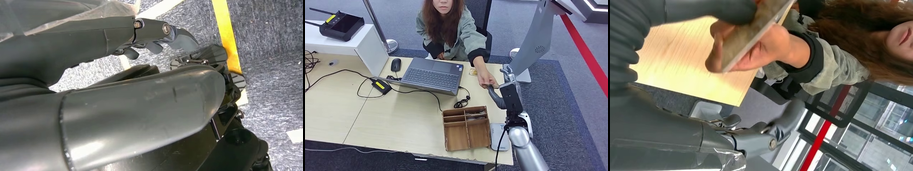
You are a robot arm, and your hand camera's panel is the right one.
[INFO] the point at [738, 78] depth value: 57.8 centimeters.
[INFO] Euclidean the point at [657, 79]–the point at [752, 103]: 194.9 centimeters.
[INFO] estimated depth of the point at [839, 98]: 107.9 centimeters.
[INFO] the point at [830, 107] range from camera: 108.4 centimeters.
